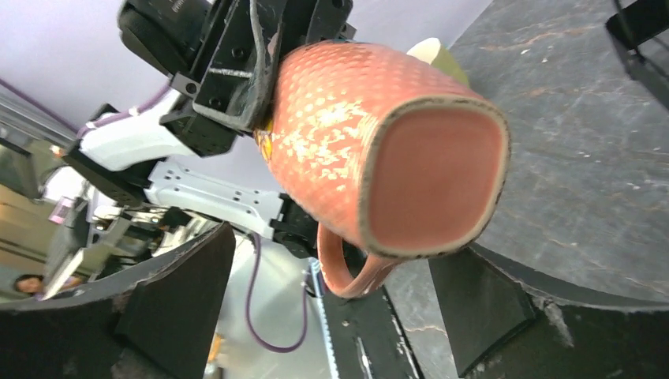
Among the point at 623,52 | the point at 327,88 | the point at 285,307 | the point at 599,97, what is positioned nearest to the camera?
the point at 327,88

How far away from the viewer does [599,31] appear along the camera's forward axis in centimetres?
43.4

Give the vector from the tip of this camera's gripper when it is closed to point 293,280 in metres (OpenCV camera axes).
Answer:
(-0.077, 0.161, 0.526)

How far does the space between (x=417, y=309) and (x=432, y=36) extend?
1.920ft

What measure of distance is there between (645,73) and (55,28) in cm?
86.3

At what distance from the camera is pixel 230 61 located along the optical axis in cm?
18.3

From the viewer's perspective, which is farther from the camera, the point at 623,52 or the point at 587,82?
the point at 587,82

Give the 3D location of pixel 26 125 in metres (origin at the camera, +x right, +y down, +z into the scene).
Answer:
(-0.597, -0.126, 0.659)

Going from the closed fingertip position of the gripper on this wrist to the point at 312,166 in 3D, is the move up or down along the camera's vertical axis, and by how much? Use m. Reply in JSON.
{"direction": "up", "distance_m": 0.024}

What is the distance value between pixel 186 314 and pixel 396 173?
0.244 ft

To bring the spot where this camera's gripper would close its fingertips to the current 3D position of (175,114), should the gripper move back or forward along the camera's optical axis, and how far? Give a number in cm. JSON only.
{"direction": "forward", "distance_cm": 17.2}

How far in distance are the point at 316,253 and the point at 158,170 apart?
10.36 inches

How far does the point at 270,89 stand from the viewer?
133 millimetres

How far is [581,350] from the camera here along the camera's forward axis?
5.8 cm

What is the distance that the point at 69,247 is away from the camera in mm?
662

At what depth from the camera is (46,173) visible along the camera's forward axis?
0.683 m

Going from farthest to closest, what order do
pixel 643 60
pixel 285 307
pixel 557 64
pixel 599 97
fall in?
pixel 285 307
pixel 557 64
pixel 599 97
pixel 643 60

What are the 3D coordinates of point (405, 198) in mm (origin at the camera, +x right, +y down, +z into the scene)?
(19, 2, 91)

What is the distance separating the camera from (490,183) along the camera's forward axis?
3.66 inches

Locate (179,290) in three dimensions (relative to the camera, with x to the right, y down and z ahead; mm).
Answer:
(-44, 28, 97)

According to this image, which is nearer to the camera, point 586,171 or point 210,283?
point 210,283

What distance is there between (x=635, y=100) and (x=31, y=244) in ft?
17.922

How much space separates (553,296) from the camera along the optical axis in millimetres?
68

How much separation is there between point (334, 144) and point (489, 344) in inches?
2.69

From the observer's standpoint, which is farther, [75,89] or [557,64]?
[75,89]

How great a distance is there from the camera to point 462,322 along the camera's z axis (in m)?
0.108

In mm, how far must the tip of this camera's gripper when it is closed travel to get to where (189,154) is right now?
266
